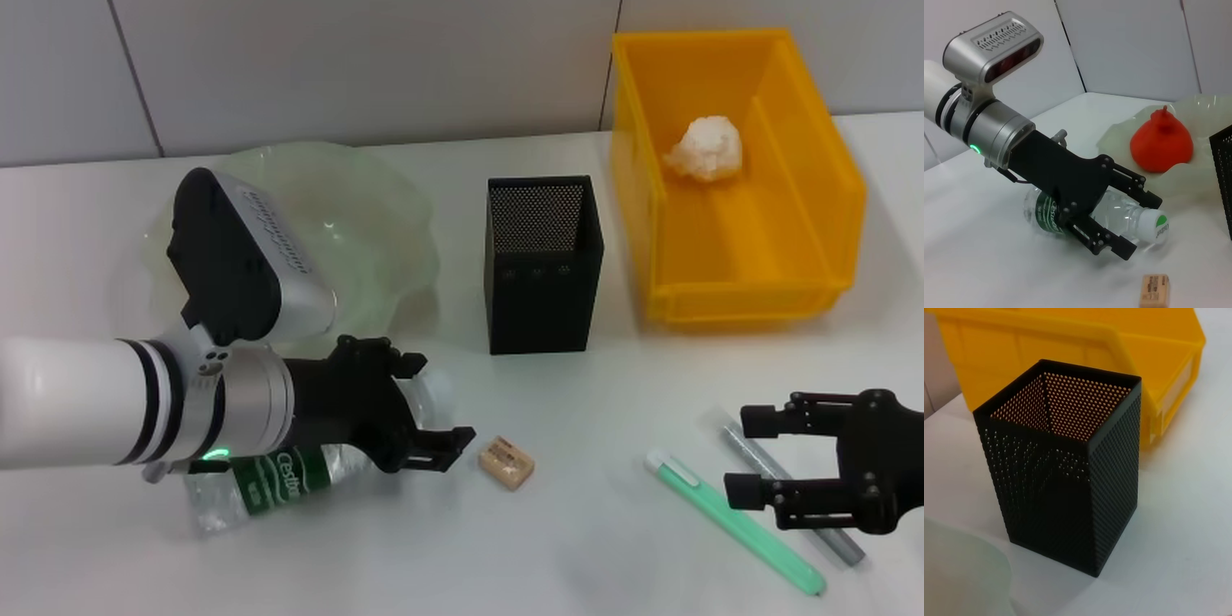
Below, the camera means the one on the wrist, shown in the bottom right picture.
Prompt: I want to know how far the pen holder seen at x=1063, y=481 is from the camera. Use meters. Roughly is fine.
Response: It's 0.21 meters away.

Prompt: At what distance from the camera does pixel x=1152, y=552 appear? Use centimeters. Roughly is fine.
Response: Maybe 27 centimeters.

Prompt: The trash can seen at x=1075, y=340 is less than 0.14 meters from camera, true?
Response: no

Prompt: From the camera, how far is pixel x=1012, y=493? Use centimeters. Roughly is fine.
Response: The depth is 24 centimeters.

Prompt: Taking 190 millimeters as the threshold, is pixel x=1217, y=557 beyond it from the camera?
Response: yes

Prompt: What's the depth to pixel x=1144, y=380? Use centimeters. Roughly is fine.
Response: I'd estimate 41 centimeters.

